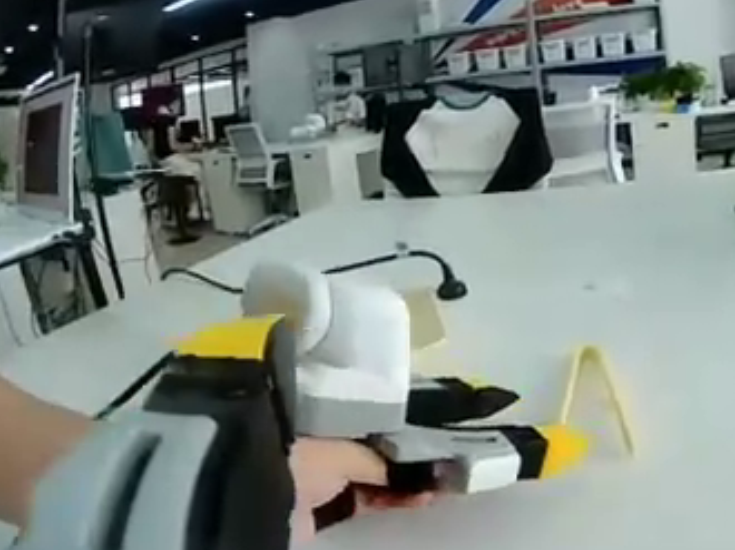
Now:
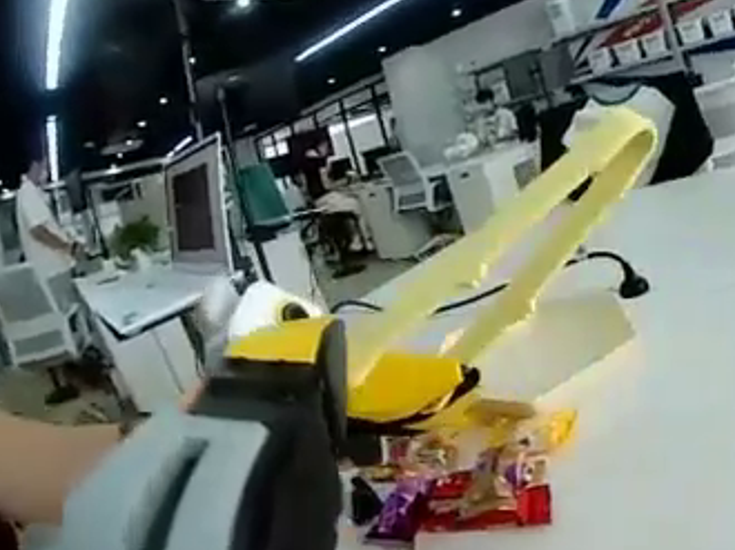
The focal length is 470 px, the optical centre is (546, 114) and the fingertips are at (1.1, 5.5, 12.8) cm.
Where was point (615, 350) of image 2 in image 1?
[423, 349]
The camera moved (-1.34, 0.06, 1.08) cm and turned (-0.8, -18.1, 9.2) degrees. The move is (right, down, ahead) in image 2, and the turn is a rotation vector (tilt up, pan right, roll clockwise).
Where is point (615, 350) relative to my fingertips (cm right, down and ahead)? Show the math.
Same point in image 1: (423, 349)
Lens distortion: too large to triangulate
Depth by eye ~ 35.0 cm
Right of the camera ~ 5.7 cm
Down from the camera ~ 19.5 cm
Offset = (right, down, depth) - fingertips = (5.7, 19.5, 35.0) - (1.1, 5.5, 12.8) = (4.6, 14.0, 22.2) cm
Between the fingers? no
